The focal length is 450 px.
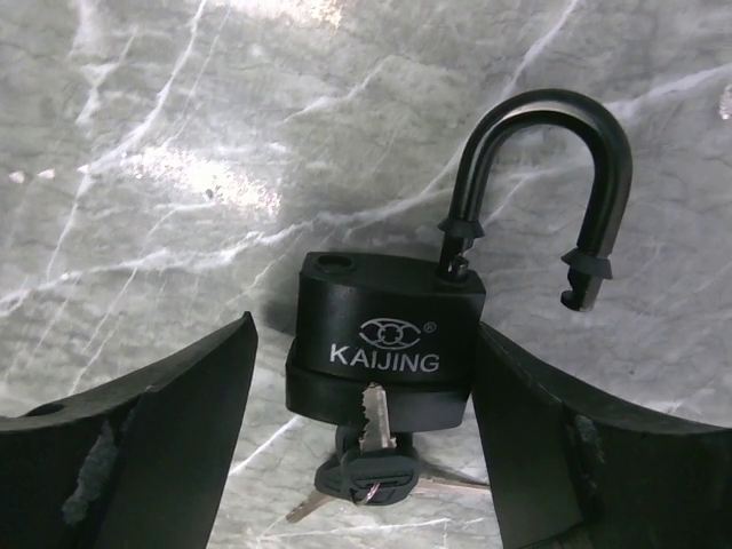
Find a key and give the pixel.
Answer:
(375, 418)

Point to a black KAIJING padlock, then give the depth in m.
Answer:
[383,332], 0.120 m

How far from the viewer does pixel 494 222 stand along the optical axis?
5.28 inches

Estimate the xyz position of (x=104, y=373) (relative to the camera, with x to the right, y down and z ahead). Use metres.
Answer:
(-0.107, 0.040, 0.177)

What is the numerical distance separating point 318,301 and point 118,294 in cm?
8.5

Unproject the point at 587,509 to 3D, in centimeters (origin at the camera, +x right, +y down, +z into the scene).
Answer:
(3.1, 3.5, 6.5)

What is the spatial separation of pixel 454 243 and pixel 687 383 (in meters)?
0.103

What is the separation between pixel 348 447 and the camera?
5.75 inches

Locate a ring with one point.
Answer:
(373, 492)

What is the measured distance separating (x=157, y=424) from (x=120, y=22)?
10.5 cm

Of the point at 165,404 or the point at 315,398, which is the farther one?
the point at 315,398

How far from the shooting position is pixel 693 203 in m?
0.126

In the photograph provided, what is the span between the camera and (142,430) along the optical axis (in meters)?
0.079

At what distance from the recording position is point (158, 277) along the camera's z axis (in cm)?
15.4

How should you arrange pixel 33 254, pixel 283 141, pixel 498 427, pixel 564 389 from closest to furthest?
pixel 564 389
pixel 498 427
pixel 283 141
pixel 33 254

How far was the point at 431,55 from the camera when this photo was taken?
0.379 feet

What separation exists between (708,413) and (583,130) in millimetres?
122

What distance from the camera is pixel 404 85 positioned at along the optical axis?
0.392 feet

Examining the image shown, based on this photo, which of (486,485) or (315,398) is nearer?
(315,398)

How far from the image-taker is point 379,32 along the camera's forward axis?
114 mm
